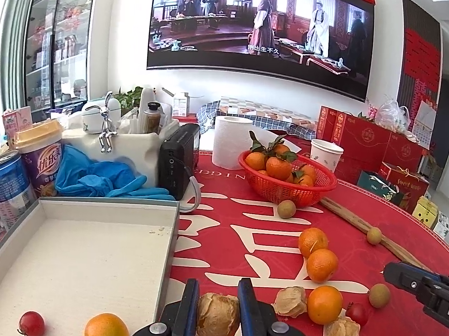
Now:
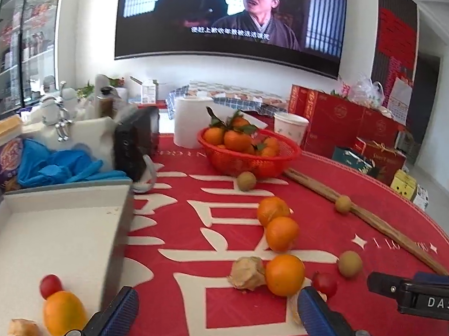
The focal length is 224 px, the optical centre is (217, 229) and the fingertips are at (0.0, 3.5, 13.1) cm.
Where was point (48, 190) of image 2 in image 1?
[88, 201]
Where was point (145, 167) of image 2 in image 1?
[188, 186]
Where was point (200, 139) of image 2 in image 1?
[242, 162]
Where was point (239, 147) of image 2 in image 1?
[281, 174]
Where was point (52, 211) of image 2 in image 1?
[90, 222]
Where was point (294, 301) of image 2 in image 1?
[331, 329]
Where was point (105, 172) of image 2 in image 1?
[148, 188]
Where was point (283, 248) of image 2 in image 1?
[322, 279]
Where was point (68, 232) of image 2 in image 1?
[108, 247]
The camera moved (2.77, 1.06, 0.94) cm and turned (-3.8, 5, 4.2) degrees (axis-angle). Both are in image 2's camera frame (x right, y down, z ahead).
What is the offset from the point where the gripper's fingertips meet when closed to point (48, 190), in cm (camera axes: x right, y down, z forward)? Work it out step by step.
Match in image 1: (88, 201)
Lens distortion: too large to triangulate
Depth by eye ≈ 21.9 cm
Right of the camera ≈ -21.2 cm
Down from the camera ≈ -5.0 cm
From the fingertips = (right, down, depth) − fingertips = (-21.2, -5.0, 21.9) − (0.0, 3.5, 13.1) = (-21.2, -8.5, 8.8) cm
Would closing now pinch that exact spot? no
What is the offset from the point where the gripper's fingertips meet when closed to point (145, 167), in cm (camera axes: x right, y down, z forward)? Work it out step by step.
Match in image 1: (188, 186)
Lens distortion: too large to triangulate
Depth by eye ≈ 33.2 cm
Right of the camera ≈ -11.3 cm
Down from the camera ≈ -9.9 cm
From the fingertips = (right, down, depth) − fingertips = (-11.3, -9.9, 33.2) − (0.0, 3.5, 13.1) = (-11.3, -13.4, 20.1) cm
Would closing now pinch that exact spot? no
